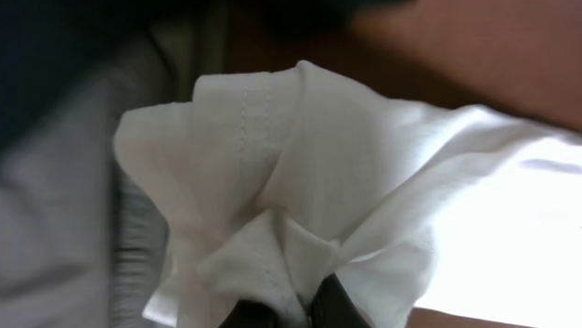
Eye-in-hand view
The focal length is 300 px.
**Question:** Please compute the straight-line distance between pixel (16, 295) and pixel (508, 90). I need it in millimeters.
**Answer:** about 329 mm

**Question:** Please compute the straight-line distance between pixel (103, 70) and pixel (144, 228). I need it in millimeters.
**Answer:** about 82 mm

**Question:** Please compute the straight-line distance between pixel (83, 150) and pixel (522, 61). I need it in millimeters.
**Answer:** about 292 mm

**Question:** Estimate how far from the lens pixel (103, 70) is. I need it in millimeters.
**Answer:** about 135 mm

